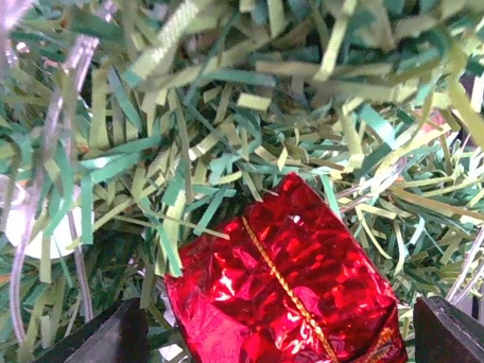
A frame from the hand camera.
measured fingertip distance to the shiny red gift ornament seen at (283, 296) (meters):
0.025
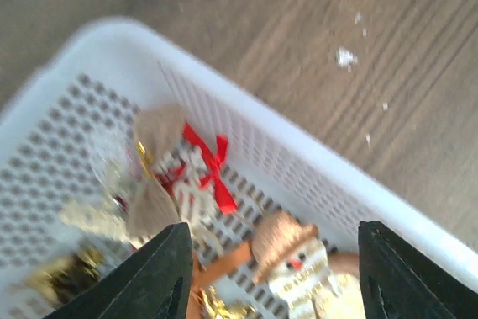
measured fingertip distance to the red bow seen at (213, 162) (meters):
0.200
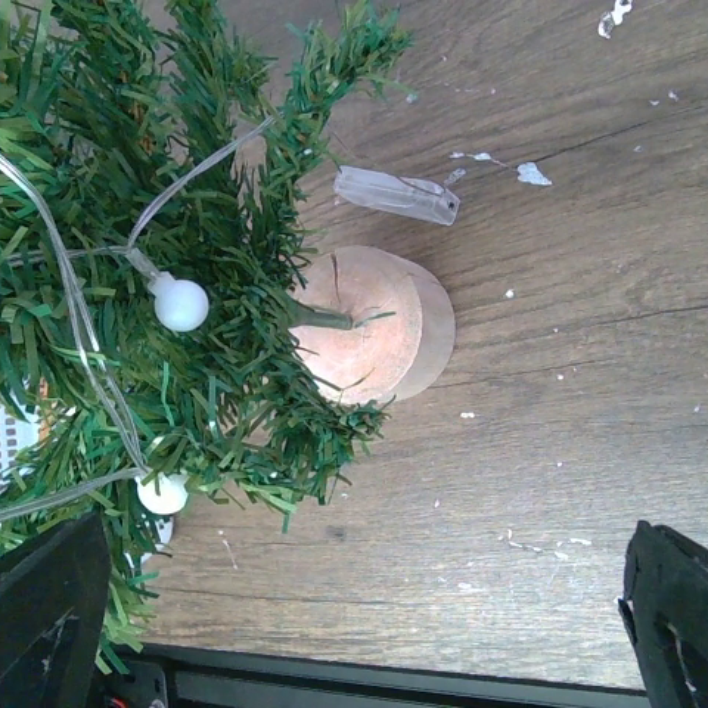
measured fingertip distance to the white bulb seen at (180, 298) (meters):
0.107
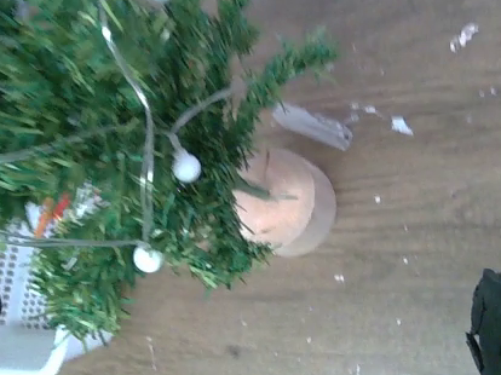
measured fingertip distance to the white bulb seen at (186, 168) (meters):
0.173
